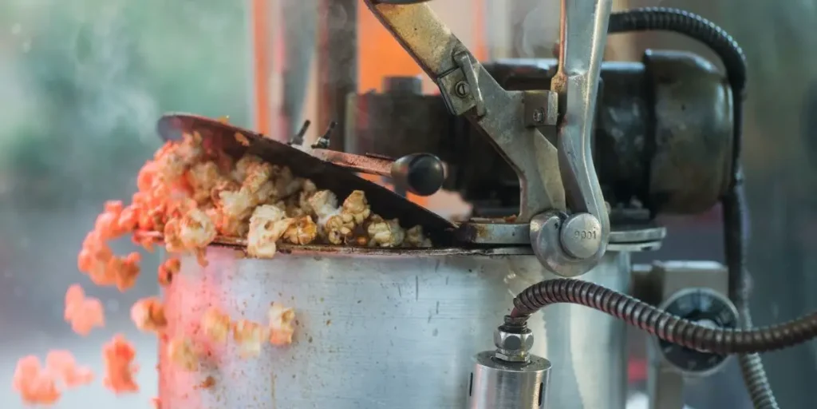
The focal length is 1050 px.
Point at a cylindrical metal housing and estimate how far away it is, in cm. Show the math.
Location: (630, 133)
Opposite edges: (349, 136), (731, 133)
Span in pixels = √((731 − 349)² + (136 − 133)²) = 382 px
Real span ≈ 26.9 cm
Distance from the camera = focal length × real span / span in pixels = 1050 × 26.9 / 382 = 73.9 cm
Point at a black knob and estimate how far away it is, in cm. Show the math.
Location: (418, 173)
Opposite edges: (392, 172), (444, 176)
Span in pixels = √((444 − 392)² + (176 − 172)²) = 52 px
Real span ≈ 3.1 cm
Distance from the camera = focal length × real span / span in pixels = 1050 × 3.1 / 52 = 62.6 cm
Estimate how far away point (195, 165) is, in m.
0.692
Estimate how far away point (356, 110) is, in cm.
77.9
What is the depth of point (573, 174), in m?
0.625
